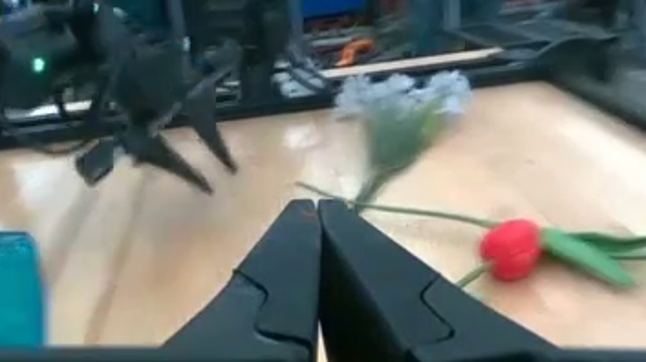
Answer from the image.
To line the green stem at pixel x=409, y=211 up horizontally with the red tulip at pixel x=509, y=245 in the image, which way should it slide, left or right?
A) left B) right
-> B
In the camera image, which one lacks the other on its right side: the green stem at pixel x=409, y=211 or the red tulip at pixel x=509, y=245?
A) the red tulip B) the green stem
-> A
